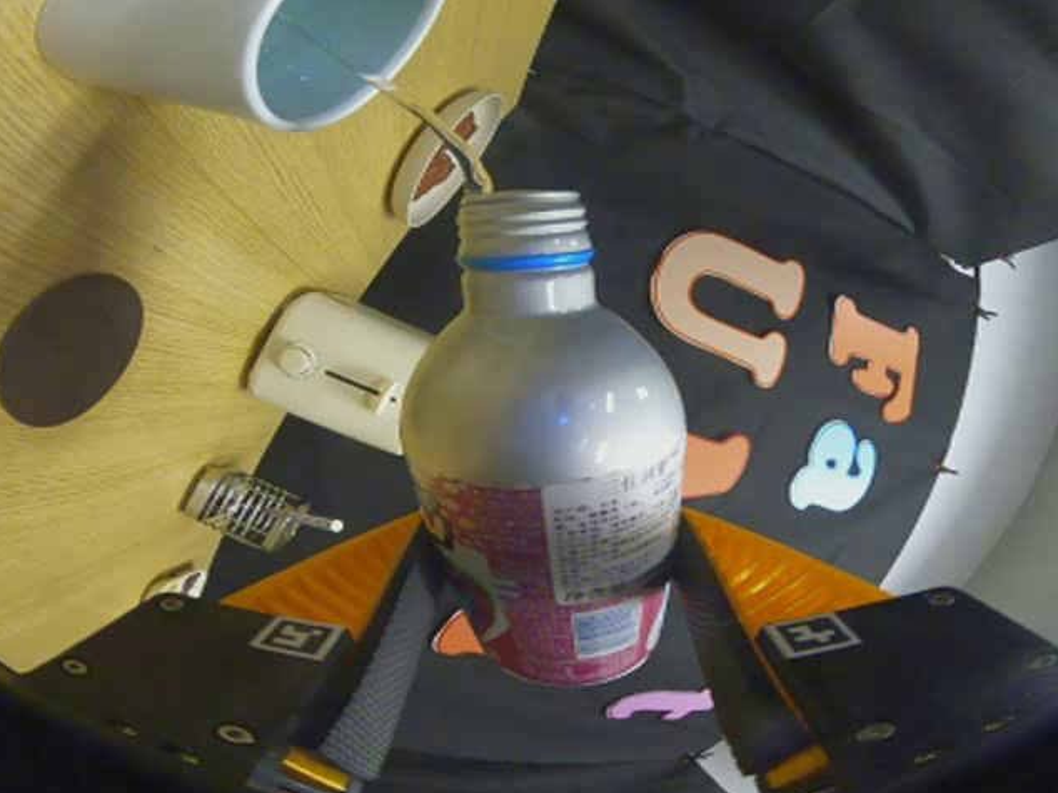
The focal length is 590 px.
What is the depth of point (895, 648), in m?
0.062
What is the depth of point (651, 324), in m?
0.852
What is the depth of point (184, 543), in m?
0.418
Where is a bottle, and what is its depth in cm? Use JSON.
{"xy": [546, 428], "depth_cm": 9.8}
